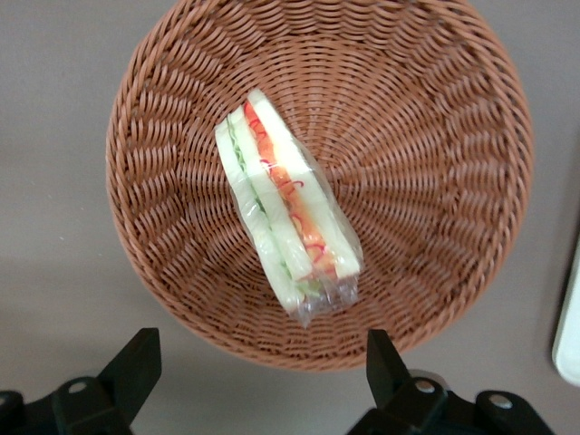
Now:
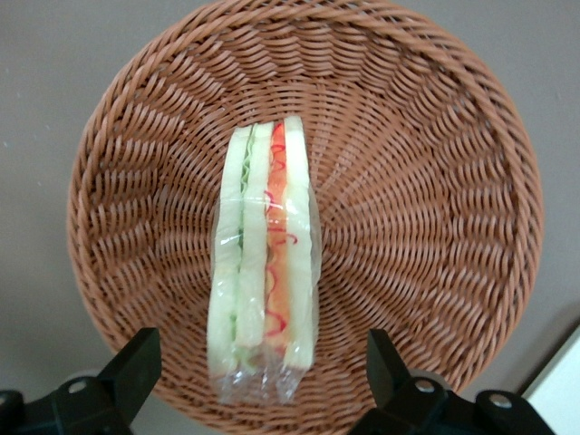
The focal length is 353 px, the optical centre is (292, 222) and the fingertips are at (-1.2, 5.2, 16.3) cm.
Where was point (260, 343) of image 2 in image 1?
[311, 271]
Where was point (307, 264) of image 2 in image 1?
[320, 195]
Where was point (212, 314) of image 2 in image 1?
[266, 269]
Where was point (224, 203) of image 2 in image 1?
[235, 186]
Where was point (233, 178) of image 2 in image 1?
[232, 164]
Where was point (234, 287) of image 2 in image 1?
[272, 242]
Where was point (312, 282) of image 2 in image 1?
[329, 206]
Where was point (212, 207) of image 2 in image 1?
[232, 199]
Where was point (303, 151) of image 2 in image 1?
[275, 114]
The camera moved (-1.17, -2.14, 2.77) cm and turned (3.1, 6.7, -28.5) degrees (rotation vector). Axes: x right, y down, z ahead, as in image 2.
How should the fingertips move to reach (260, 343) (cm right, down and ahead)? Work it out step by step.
Same point in image 1: (311, 271)
Lens distortion: small
Corrected for the turn = (311, 271) rotated by (-3.1, -6.7, 28.5) degrees = (241, 283)
Parallax in y = 283 - 343 = -60 px
Pixels from centre = 283 - 222 = 61 px
Depth = (focal length * move down - pixels from centre * move ahead) / parallax = (353 * (-2.14) - 61 * 2.77) / (-60) = (-755.42 - 168.97) / (-60) = -924.39 / (-60) = 15.4 cm
Right of the camera = (x - centre x) * depth / focal length = (260 - 292) * 15.4 / 353 = -1.4 cm
Down from the camera = (y - centre y) * depth / focal length = (343 - 222) * 15.4 / 353 = 5.3 cm
Offset = (right, down, depth) - fingertips = (-1.4, 5.3, 15.4) - (-1.2, 5.2, 16.3) = (-0.2, 0.1, -0.9) cm
Between the fingers? yes
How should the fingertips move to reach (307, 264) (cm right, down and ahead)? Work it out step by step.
Same point in image 1: (320, 195)
Lens distortion: small
Corrected for the turn = (320, 195) rotated by (-3.1, -6.7, 28.5) degrees = (285, 220)
Parallax in y = 220 - 264 = -44 px
Pixels from centre = 220 - 222 = -2 px
Depth = (focal length * move down - pixels from centre * move ahead) / parallax = (353 * (-2.14) - (-2) * 2.77) / (-44) = (-755.42 - (-5.54)) / (-44) = -749.88 / (-44) = 17.0 cm
Right of the camera = (x - centre x) * depth / focal length = (307 - 292) * 17.0 / 353 = 0.7 cm
Down from the camera = (y - centre y) * depth / focal length = (264 - 222) * 17.0 / 353 = 2.0 cm
Offset = (right, down, depth) - fingertips = (0.7, 2.0, 17.0) - (-1.2, 5.2, 16.3) = (1.9, -3.2, 0.7) cm
Between the fingers? no
